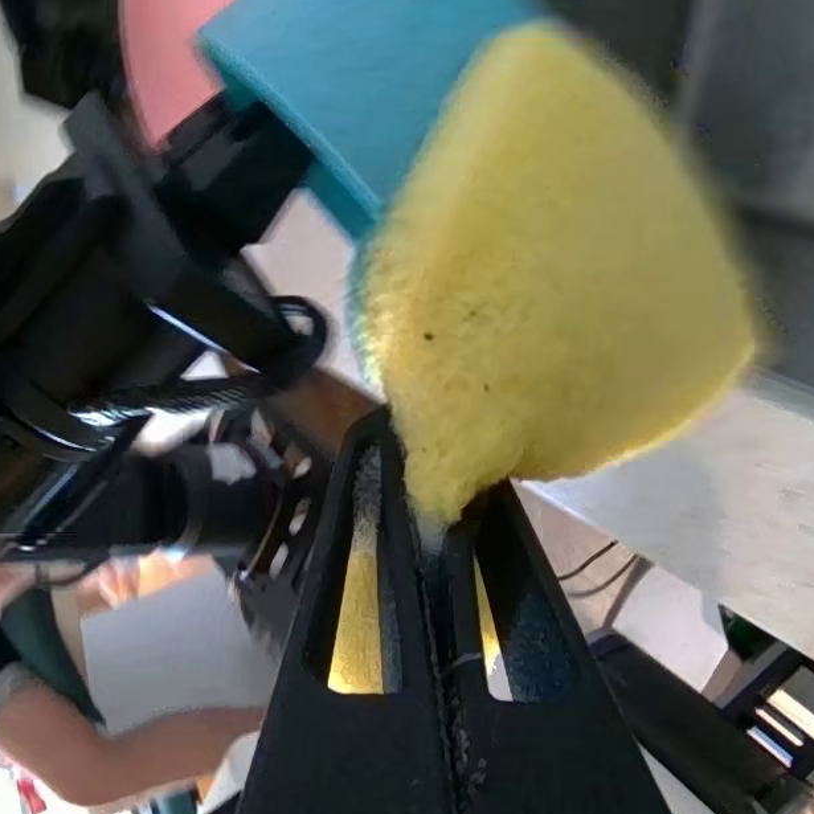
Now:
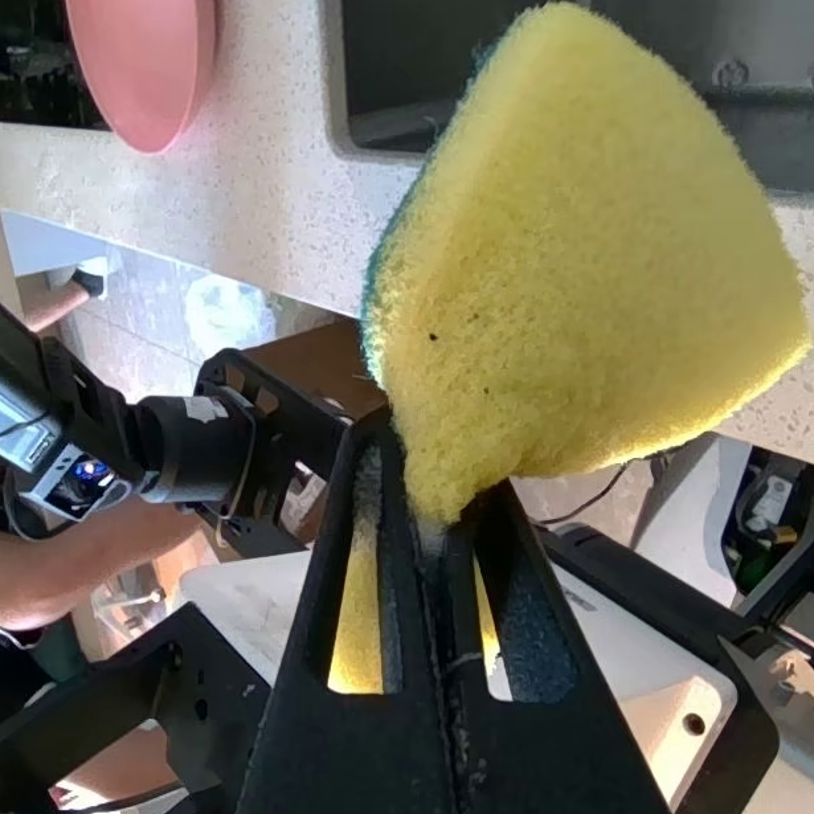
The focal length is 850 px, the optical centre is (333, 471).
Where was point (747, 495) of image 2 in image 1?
hidden
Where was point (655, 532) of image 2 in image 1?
[654, 575]
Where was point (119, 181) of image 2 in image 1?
hidden
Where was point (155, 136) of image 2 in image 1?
hidden
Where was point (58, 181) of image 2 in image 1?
hidden
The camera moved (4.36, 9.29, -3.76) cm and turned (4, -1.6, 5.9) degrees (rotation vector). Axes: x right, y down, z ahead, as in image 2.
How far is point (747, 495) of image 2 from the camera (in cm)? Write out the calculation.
Match in image 1: hidden, so can't triangulate
Depth by eye: about 109.3 cm
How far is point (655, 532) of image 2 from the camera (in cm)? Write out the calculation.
Match in image 1: (654, 575)
Lens distortion: small
Without the rotation = (654, 575) rotated by (-4, 1.6, -5.9) degrees = (697, 602)
Disparity in y = 602 - 532 = 70 px
Pixels from centre = 602 - 471 = 131 px
Depth = (focal length * move down - pixels from centre * move ahead) / disparity = (850 * 9.29 - 131 * (-3.76)) / 70 = (7896.5 - (-492.56)) / 70 = 8389.06 / 70 = 119.8 cm
